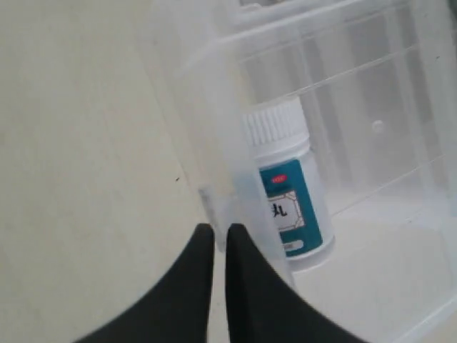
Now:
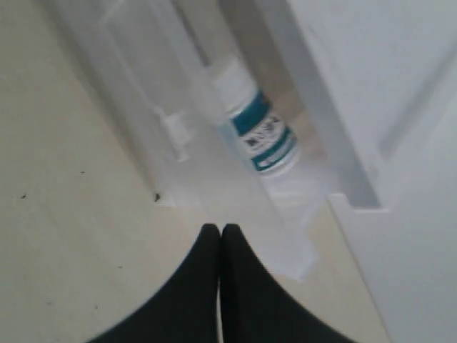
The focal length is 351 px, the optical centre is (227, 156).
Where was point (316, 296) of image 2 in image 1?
out of view
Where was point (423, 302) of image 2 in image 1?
out of view
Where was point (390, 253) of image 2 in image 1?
out of view
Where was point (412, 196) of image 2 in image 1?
out of view
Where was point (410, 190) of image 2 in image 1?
out of view
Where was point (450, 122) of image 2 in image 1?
out of view
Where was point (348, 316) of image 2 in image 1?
out of view
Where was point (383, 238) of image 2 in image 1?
out of view
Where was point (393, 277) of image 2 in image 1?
out of view
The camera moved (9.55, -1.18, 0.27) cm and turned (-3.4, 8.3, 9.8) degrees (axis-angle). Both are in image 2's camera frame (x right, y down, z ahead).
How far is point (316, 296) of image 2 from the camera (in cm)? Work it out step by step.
Match in image 1: out of view, so can't triangulate
Depth ~ 47.9 cm
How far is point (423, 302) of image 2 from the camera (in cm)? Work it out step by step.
Match in image 1: out of view, so can't triangulate
Depth ~ 51.6 cm
